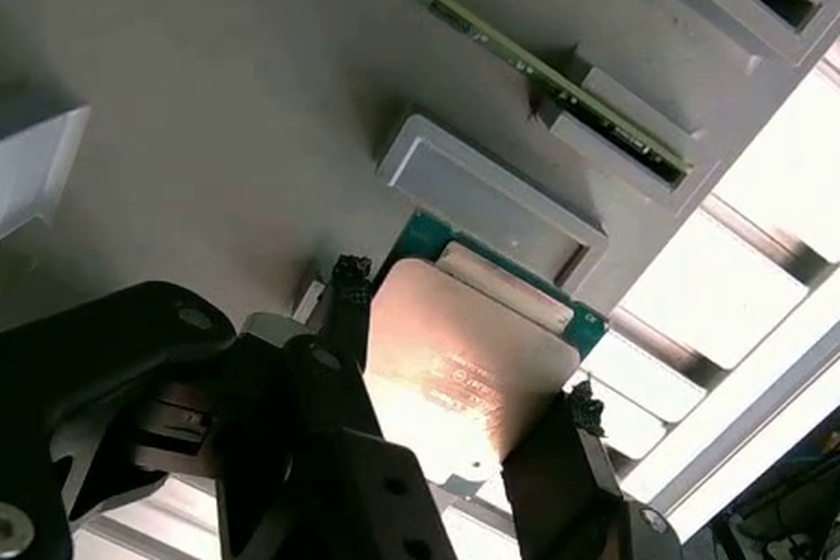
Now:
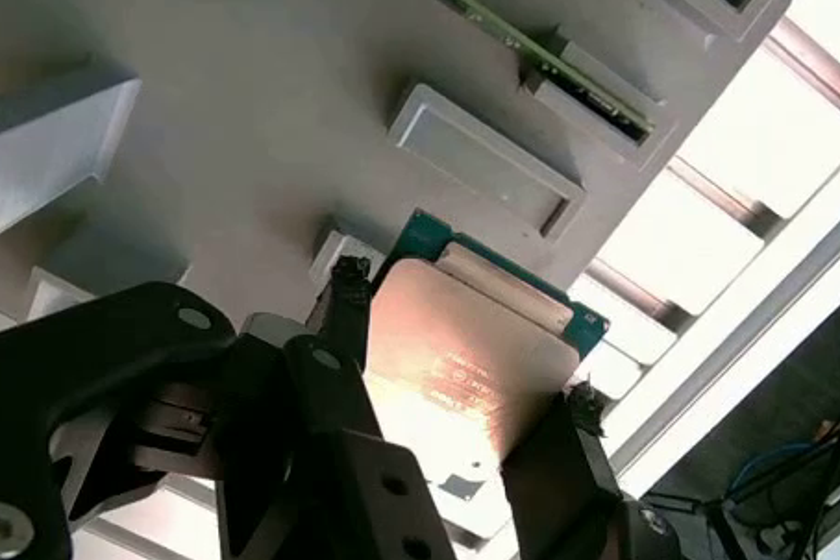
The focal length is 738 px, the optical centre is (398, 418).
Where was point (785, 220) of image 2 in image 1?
[833, 265]
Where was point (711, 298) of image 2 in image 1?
[745, 352]
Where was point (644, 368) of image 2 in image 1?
[669, 426]
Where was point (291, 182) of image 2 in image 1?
[267, 223]
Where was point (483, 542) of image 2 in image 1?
out of view
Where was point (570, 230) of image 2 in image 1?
[588, 280]
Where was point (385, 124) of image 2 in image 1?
[374, 159]
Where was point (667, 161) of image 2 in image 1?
[701, 200]
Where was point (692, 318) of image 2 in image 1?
[724, 372]
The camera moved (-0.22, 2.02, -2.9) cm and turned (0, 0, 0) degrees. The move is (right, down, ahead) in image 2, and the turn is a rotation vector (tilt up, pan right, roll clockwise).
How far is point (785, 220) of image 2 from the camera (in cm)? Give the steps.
Match in image 1: (833, 265)
Lens distortion: small
Corrected for the turn = (833, 265) rotated by (0, 0, 0) degrees = (833, 265)
Disparity in x = 833 − 785 = 48 px
Pixels from centre = 833 − 398 = 435 px
Depth = (focal length × move right − pixels from centre × move ahead) ÷ disparity = (738 × (-0.22) − 435 × (-2.9)) ÷ 48 = (-162.36 − (-1261.5)) ÷ 48 = 1099.14 ÷ 48 = 22.9 cm
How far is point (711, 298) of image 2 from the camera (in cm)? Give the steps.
Match in image 1: (745, 352)
Lens distortion: small
Corrected for the turn = (745, 352) rotated by (0, 0, 0) degrees = (745, 352)
Disparity in y = 352 − 298 = 54 px
Pixels from centre = 352 − 418 = -66 px
Depth = (focal length × move down − pixels from centre × move ahead) ÷ disparity = (738 × 2.02 − (-66) × (-2.9)) ÷ 54 = (1490.76 − 191.4) ÷ 54 = 1299.36 ÷ 54 = 24.1 cm
